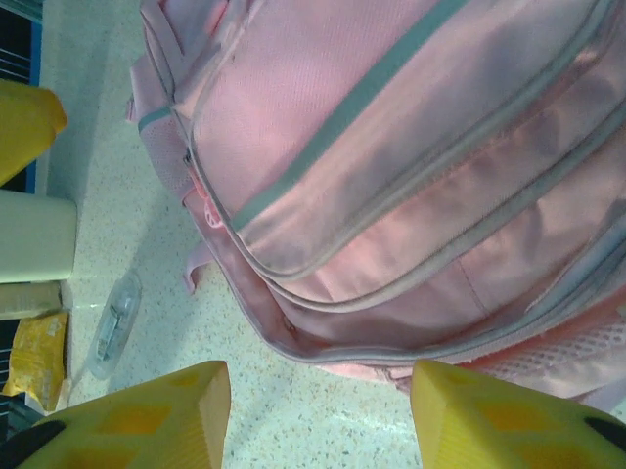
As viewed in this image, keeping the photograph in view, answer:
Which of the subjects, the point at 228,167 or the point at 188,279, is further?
the point at 188,279

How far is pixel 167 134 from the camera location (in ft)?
1.10

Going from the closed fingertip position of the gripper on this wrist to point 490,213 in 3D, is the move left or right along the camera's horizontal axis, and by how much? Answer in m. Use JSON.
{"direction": "right", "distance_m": 0.071}

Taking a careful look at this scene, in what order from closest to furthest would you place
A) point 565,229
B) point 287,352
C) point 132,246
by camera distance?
point 565,229, point 287,352, point 132,246

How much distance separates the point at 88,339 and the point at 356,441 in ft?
1.36

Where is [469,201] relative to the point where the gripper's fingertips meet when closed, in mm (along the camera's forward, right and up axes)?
(67, 63, 50)

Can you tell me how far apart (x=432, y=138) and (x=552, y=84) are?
45 millimetres

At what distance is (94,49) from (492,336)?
2.086ft

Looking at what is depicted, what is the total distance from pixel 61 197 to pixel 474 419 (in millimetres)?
679

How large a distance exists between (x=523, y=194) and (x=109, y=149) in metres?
0.52

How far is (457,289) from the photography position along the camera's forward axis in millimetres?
176

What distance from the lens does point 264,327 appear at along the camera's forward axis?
9.73 inches

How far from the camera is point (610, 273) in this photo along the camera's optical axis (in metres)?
0.14

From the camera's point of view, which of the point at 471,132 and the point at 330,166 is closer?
the point at 471,132

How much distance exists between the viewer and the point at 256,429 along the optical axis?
1.084ft

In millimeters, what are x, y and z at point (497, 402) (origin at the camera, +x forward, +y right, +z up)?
(70, 34, -30)

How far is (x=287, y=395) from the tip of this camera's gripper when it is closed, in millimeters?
241

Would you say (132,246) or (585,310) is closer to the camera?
(585,310)

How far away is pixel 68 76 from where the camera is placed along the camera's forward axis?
593 mm

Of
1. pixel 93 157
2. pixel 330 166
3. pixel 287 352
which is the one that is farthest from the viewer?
pixel 93 157

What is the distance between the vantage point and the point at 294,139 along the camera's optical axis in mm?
208

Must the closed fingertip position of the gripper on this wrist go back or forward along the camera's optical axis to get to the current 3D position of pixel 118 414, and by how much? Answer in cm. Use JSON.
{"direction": "back", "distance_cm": 2.5}

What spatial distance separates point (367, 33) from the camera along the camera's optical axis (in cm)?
18.0

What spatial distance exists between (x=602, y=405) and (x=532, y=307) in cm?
8.8

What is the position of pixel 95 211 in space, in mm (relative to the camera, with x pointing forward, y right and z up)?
(521, -300, 37)

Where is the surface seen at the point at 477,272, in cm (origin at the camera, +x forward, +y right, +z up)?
(16.9, 7.2, -1.5)

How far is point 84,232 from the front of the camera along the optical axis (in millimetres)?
537
